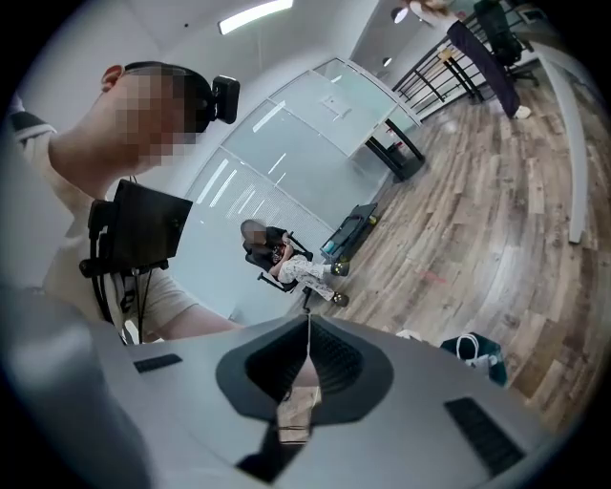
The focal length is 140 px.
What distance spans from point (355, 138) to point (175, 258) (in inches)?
147.94

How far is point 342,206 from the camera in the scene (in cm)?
223.1

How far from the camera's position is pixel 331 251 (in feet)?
6.057

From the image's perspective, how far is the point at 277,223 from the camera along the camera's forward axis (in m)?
2.125

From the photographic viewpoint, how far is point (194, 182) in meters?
1.844

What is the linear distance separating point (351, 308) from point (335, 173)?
196.1 cm

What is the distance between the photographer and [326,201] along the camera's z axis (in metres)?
2.183

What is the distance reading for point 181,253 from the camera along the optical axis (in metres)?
1.971

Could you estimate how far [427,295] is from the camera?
2.173 ft

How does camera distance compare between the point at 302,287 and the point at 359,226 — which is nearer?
the point at 359,226

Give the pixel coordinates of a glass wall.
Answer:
[285,133]

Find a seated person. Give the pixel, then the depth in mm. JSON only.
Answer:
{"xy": [285, 267], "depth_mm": 1387}

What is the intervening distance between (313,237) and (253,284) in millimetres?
1231

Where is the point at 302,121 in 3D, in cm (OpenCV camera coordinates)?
(-10.4, -202.0, 193.8)

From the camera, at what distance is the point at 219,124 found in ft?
5.726

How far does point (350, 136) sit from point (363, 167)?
1.981 feet

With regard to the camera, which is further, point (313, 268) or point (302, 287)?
point (302, 287)

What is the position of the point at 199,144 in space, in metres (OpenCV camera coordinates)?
(-1.804, -1.655, 1.748)

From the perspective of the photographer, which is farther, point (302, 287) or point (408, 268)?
point (302, 287)
